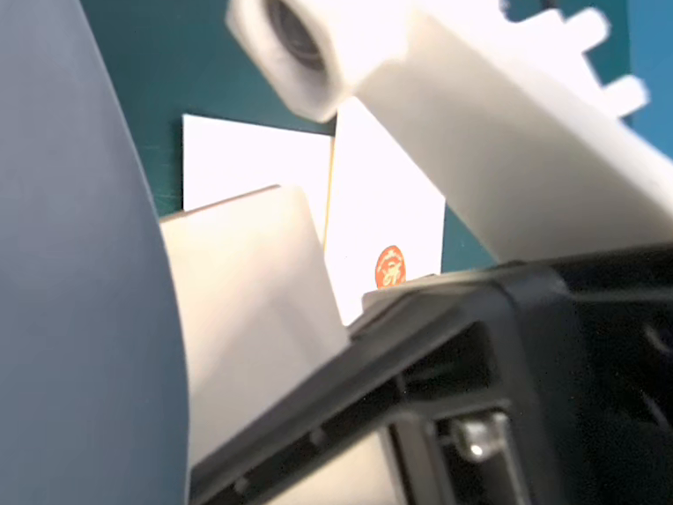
1. Measured from the camera, is the point at (x=366, y=167) farther than the point at (x=356, y=10)?
yes
2. The point at (x=465, y=420) — depth?
97 millimetres
3. Please report the distance between the lens and the point at (x=211, y=501).
99 millimetres
4. Looking at this photo, what's the depth of the point at (x=336, y=485)?
103 millimetres
5. Would you say the point at (x=311, y=471) sits under 200 millimetres away from the camera?
yes
